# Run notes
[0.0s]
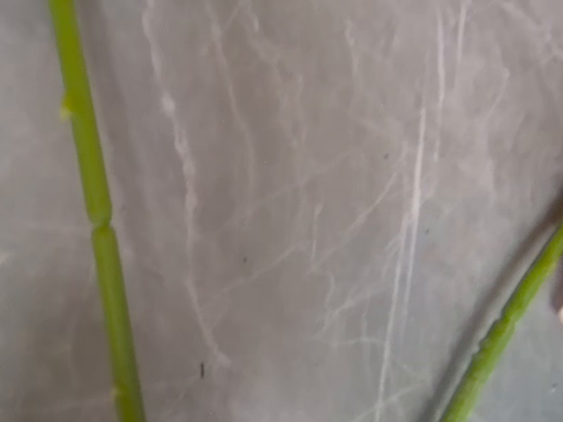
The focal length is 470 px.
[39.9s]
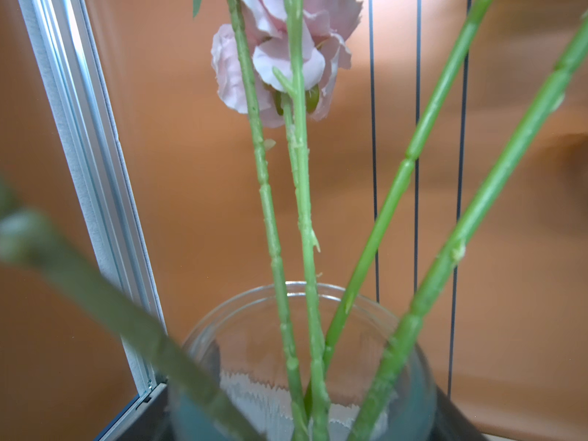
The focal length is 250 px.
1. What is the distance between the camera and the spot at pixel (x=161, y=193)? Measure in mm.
332 mm
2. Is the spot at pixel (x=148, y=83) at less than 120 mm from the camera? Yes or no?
no
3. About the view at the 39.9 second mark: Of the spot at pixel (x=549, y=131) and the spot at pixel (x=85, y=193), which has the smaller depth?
the spot at pixel (x=549, y=131)
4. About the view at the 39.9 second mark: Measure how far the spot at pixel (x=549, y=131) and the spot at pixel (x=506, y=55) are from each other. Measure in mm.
64 mm
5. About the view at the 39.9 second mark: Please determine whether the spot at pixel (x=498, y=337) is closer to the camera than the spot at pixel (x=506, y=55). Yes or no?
no
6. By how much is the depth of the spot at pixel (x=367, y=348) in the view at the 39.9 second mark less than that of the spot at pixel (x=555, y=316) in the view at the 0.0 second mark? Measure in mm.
78 mm
